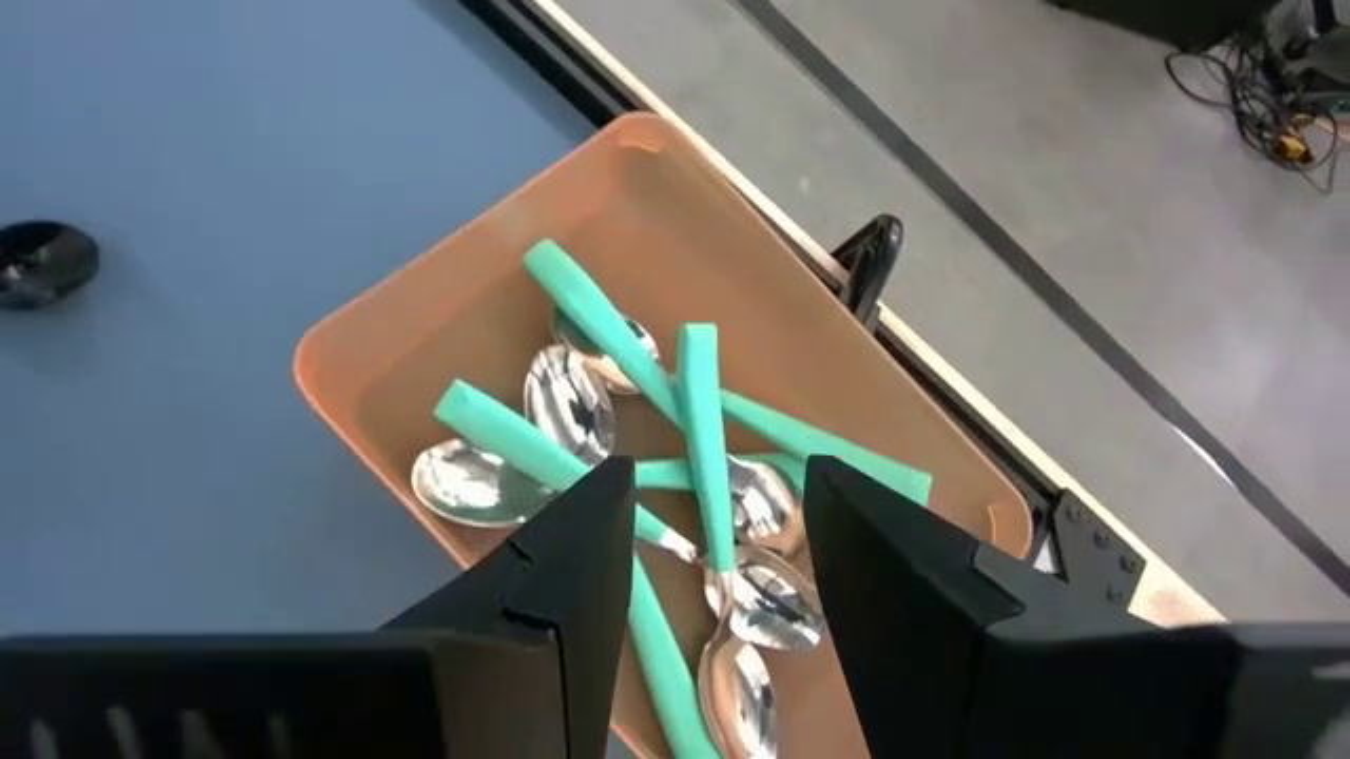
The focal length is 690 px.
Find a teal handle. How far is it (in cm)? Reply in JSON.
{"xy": [794, 435], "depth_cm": 32.2}
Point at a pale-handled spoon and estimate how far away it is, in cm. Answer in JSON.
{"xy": [739, 709], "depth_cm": 29.1}
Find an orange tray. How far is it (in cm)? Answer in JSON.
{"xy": [629, 201], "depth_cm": 34.5}
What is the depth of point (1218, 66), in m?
2.08
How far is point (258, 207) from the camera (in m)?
0.31
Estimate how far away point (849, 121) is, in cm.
158.6
